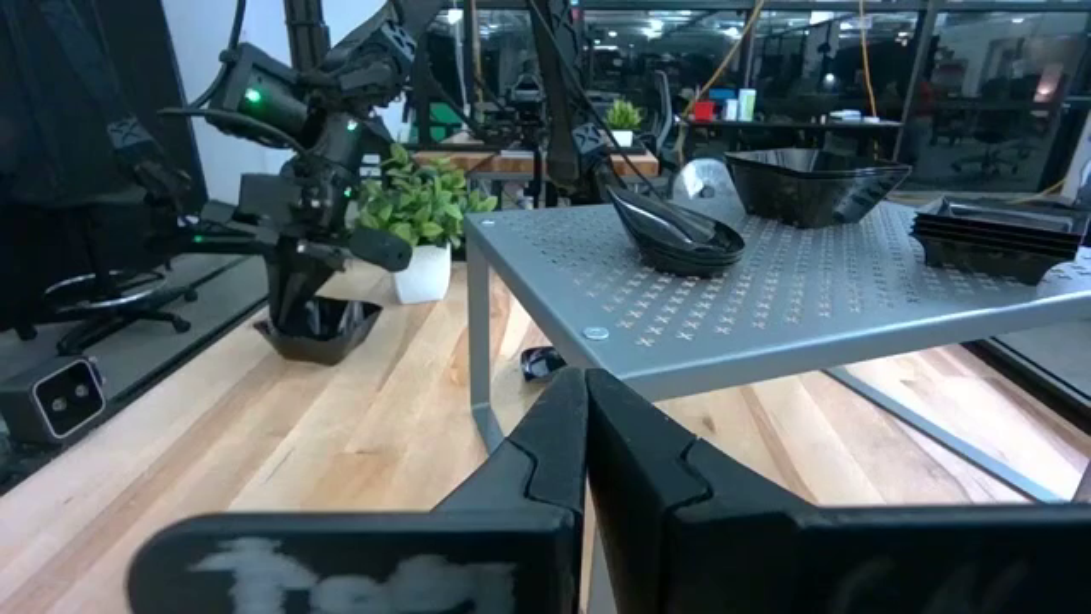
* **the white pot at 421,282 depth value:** 0.592 metres
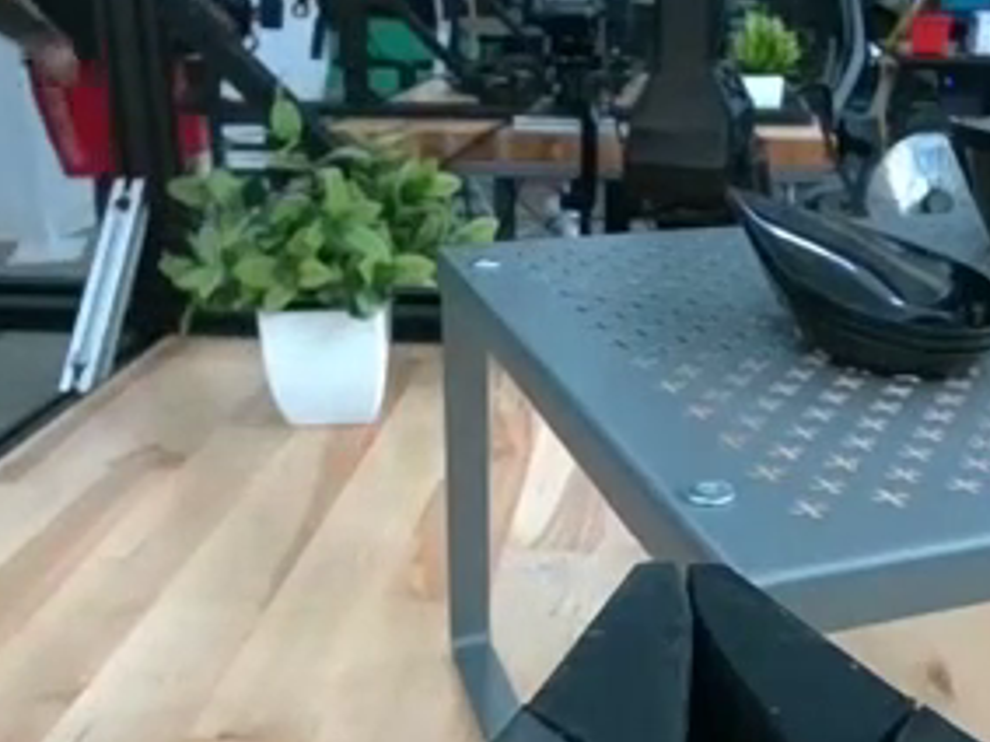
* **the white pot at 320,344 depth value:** 0.568 metres
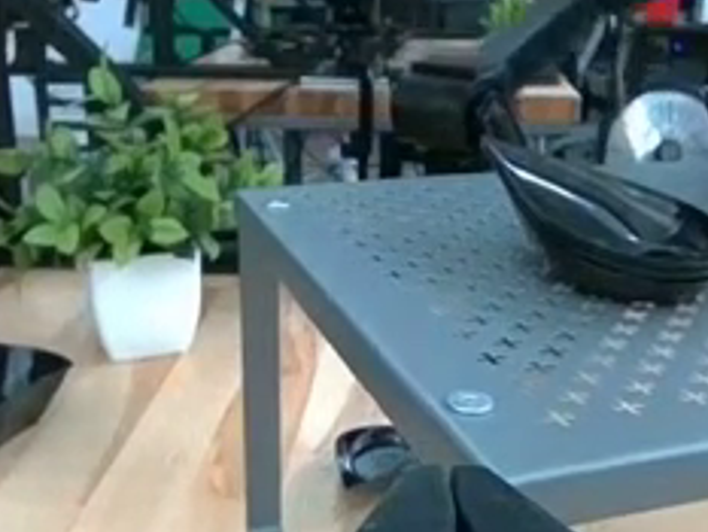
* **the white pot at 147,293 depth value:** 0.580 metres
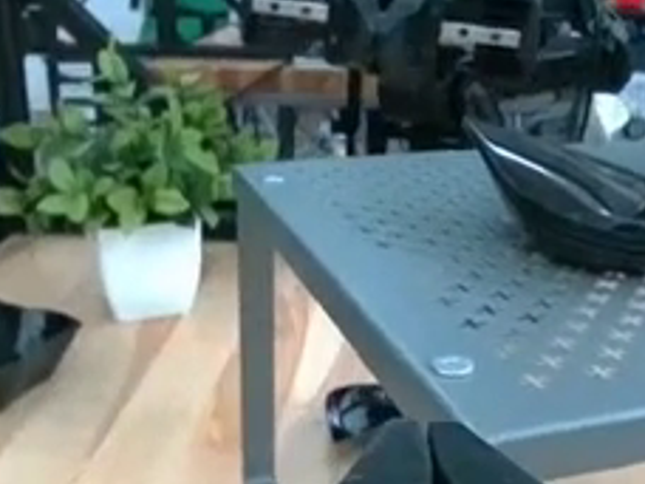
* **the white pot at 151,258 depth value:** 0.581 metres
